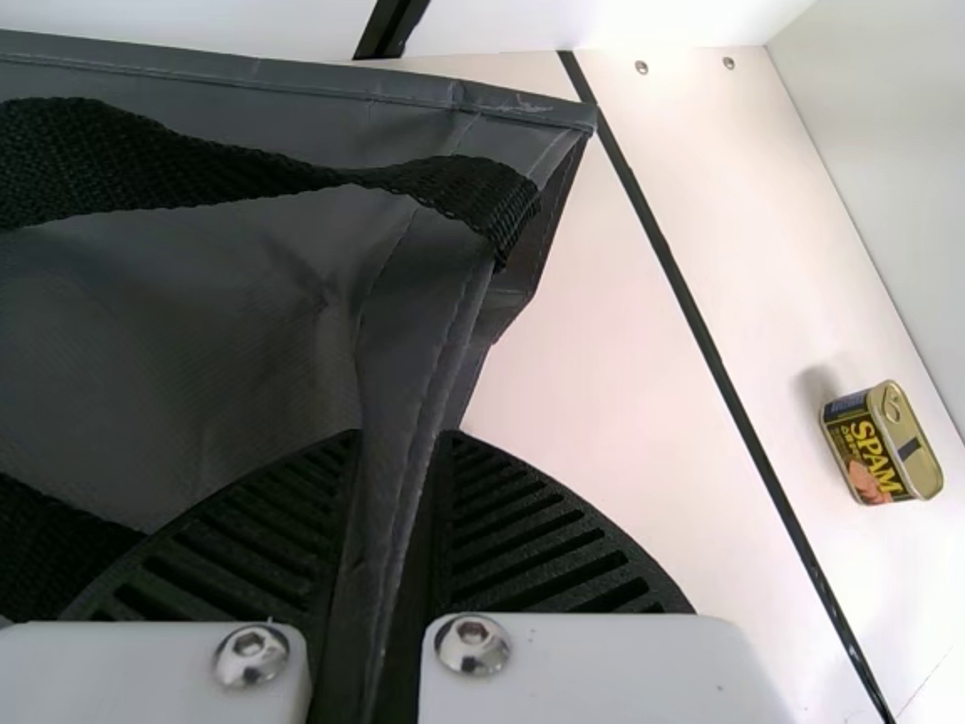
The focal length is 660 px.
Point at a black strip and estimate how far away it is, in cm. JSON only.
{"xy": [659, 243], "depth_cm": 54.5}
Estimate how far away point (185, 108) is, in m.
0.288
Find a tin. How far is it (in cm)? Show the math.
Pixel: (887, 460)
Endpoints: (855, 392), (905, 500)
Span in the image = sqrt((905 - 855)^2 + (500 - 392)^2) = 119 px
Actual span ≈ 9.6 cm
Depth = focal length * actual span / span in the image = 660 * 9.6 / 119 = 53.2 cm
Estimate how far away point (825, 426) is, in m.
0.571
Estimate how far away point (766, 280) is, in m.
0.596
